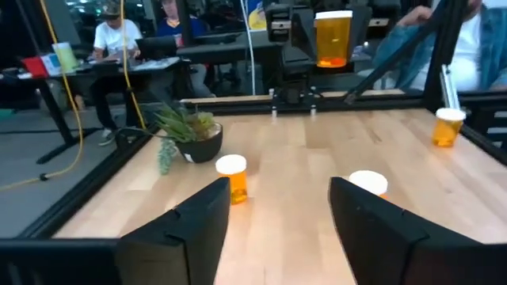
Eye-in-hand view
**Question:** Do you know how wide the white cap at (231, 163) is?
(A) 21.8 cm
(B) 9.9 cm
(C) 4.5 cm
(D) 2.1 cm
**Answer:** C

